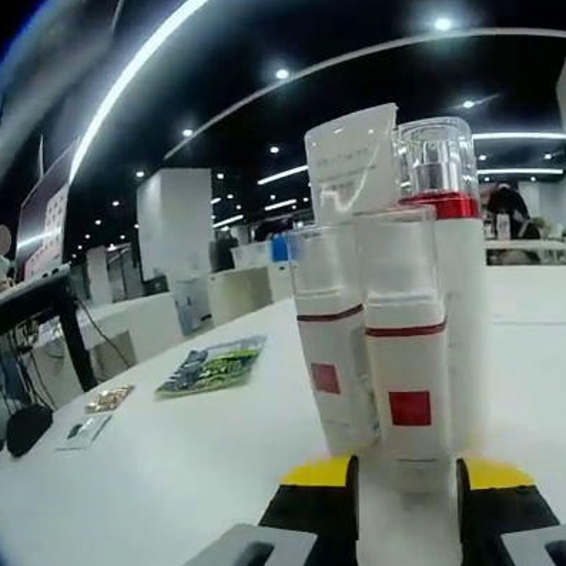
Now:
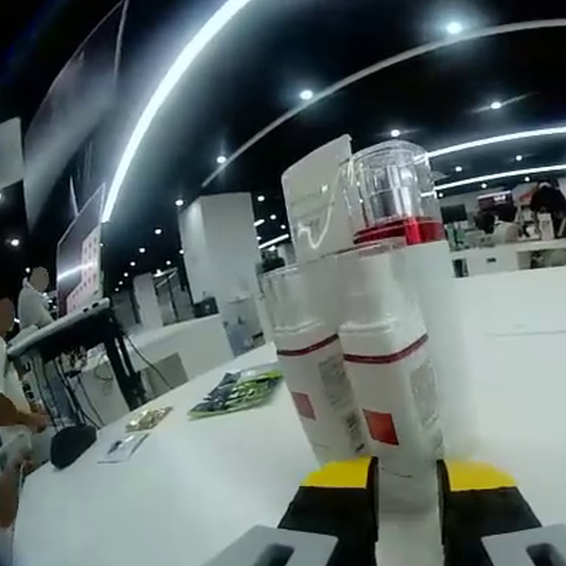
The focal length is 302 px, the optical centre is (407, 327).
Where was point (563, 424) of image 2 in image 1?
[556, 404]
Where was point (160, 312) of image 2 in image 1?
[110, 289]
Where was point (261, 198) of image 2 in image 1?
[220, 176]
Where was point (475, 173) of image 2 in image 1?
hidden
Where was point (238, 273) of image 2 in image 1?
[191, 251]
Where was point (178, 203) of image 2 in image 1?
[139, 174]
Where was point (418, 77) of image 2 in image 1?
[396, 68]
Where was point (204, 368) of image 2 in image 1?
[160, 347]
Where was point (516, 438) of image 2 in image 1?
[515, 416]
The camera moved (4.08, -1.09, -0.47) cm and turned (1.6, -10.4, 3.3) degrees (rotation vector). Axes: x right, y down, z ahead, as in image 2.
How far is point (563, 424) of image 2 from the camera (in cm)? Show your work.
Same point in image 1: (556, 404)
Lens distortion: too large to triangulate
Estimated depth: about 18.0 cm
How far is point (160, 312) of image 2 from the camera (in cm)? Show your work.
Same point in image 1: (110, 289)
Lens distortion: too large to triangulate
Estimated depth: about 404.3 cm
